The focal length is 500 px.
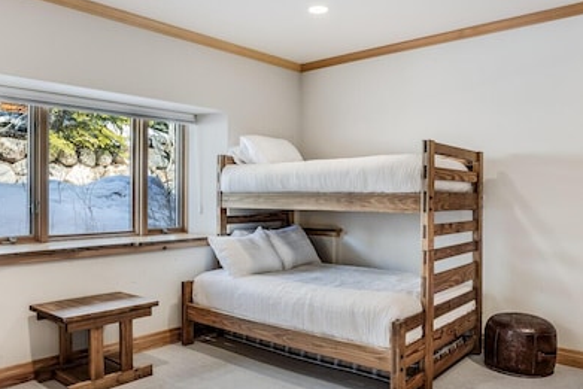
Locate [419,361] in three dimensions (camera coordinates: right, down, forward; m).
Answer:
(0.74, 0.96, 2.86)

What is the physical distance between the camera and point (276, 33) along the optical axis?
3932mm

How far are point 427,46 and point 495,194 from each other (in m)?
1.28

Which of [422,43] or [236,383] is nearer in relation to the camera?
[236,383]

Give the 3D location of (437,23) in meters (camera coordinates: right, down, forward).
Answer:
(1.04, -1.22, 3.68)

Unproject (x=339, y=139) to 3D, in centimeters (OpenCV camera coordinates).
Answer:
(43, -50, 459)

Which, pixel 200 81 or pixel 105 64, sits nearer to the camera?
pixel 105 64

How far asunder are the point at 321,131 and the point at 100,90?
2071 millimetres

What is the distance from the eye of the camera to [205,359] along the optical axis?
3.41 metres

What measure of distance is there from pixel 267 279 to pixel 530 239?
184cm

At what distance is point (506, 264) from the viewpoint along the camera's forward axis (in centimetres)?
359

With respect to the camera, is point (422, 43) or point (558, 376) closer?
point (558, 376)

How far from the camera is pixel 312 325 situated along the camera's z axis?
119 inches

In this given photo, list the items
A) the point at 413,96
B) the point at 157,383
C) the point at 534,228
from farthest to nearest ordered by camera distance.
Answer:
the point at 413,96 → the point at 534,228 → the point at 157,383

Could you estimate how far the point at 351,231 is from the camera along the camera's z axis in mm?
4449

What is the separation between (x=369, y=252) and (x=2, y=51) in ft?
9.96

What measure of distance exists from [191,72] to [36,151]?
1.27 meters

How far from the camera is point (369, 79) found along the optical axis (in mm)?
4379

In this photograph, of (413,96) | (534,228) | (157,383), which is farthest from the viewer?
(413,96)

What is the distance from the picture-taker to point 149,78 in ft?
12.0

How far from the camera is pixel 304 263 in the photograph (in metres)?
4.17

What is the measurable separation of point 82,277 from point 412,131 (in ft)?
8.91

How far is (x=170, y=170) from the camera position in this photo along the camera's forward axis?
432 cm
